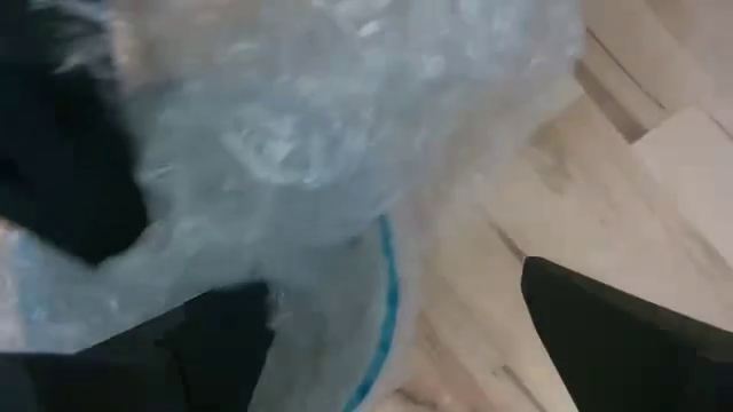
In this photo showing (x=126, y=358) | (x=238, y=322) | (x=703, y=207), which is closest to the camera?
(x=126, y=358)

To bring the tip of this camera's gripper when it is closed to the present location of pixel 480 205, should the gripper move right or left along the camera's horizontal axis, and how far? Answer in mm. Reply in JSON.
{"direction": "right", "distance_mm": 40}

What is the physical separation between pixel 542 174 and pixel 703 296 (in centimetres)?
8.3

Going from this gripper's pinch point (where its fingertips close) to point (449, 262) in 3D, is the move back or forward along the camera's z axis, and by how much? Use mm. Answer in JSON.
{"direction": "forward", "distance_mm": 55}

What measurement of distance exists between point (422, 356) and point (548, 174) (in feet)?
0.319

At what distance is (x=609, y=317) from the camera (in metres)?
0.073

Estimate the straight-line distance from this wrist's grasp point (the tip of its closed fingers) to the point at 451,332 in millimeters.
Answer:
71

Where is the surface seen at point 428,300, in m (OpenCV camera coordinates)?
(0.028, 0.041, 0.165)

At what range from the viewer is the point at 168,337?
6.0 centimetres

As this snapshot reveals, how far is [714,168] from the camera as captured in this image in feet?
0.502

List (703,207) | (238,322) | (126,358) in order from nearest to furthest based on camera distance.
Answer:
(126,358) < (238,322) < (703,207)

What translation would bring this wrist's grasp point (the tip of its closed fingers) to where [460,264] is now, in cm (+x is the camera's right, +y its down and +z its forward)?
(3.1, 0.7, 5.4)

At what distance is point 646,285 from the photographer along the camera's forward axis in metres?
0.155

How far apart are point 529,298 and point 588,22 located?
0.130m

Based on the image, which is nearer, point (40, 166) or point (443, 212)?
point (40, 166)

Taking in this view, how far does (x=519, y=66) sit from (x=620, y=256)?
9.2 cm

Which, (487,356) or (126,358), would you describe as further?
(487,356)

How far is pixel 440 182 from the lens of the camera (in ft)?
0.541

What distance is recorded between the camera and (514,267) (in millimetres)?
161

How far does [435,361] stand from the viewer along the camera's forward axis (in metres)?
0.164

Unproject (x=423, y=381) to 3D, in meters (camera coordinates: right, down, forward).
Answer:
(0.025, 0.077, 0.164)

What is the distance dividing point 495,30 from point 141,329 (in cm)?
16.6

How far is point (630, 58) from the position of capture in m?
0.157

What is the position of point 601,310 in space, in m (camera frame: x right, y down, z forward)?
(0.048, 0.021, 0.075)

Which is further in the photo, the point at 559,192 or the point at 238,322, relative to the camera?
the point at 559,192

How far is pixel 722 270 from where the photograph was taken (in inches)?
5.99

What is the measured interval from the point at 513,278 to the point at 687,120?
99mm
